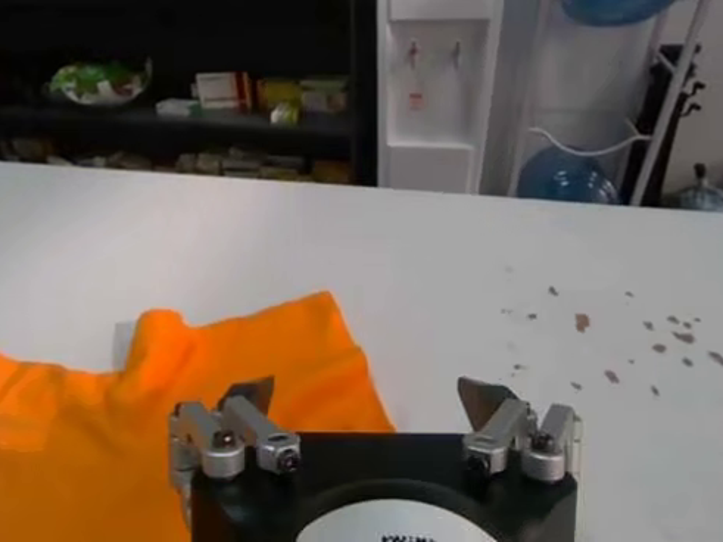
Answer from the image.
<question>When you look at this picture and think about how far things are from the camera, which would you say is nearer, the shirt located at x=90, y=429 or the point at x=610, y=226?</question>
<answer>the shirt located at x=90, y=429</answer>
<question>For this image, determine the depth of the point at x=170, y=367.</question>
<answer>about 269 mm</answer>
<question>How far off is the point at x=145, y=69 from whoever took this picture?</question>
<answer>about 1758 mm</answer>
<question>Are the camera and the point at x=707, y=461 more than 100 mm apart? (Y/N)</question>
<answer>Y</answer>
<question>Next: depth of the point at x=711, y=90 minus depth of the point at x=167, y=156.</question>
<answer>about -366 mm</answer>
